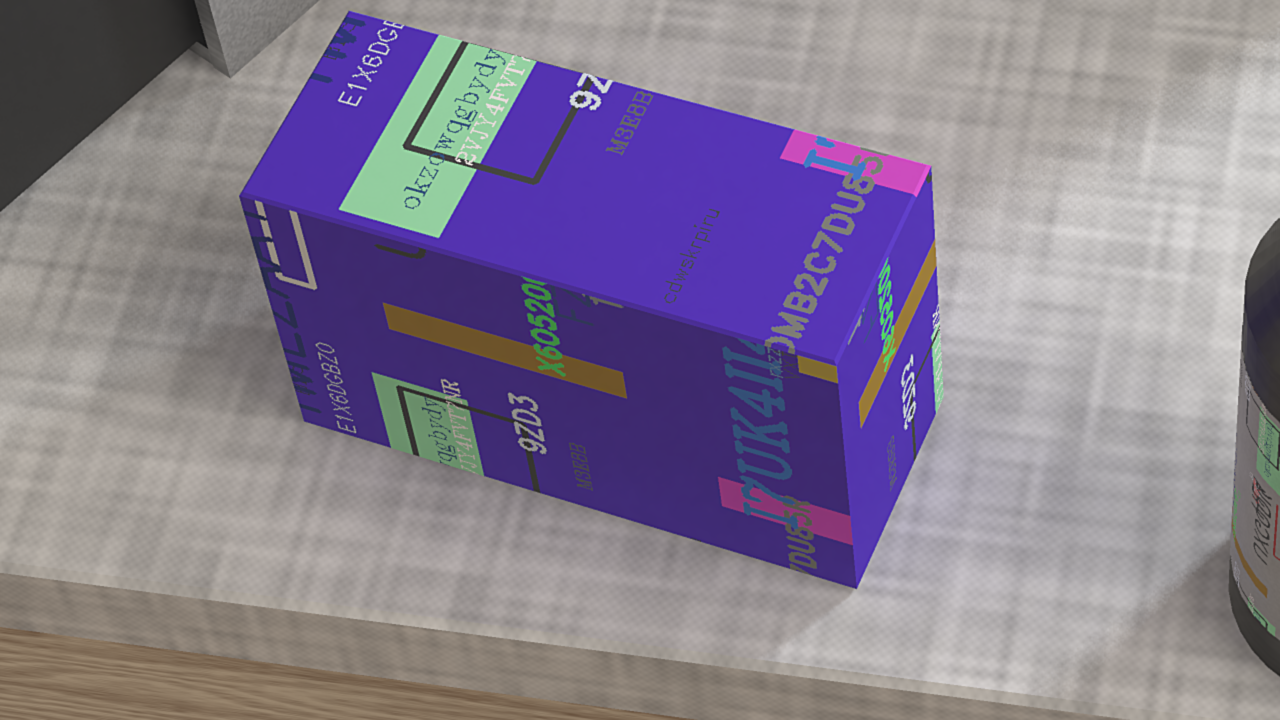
<question>does the box seen at (603, 293) exceed 60 cm in distance from the camera
(Y/N)</question>
<answer>Y</answer>
<question>What is the depth value of the surface at (214, 51)?</question>
<answer>Roughly 99.3 cm from the viewpoint.</answer>
<question>What's farther from the viewpoint: the surface at (526, 122) or the surface at (386, 0)?</question>
<answer>The surface at (386, 0) is more distant.</answer>
<question>Depth to the surface at (62, 356), please.</question>
<answer>Approximately 95.0 cm.</answer>
<question>If I'm looking through this camera, how far away is the surface at (168, 482)?</question>
<answer>It's roughly 92.4 cm from the lens.</answer>
<question>Work out how far the surface at (168, 482) is from the box seen at (603, 293).</question>
<answer>Just about 14.7 cm.</answer>
<question>Estimate how far the surface at (1267, 178) lies from the surface at (386, 0) in the physical scene.</question>
<answer>That's roughly 23.5 cm.</answer>
<question>Compute the depth of the surface at (39, 559) in camera coordinates.</question>
<answer>It's roughly 91.5 cm from the lens.</answer>
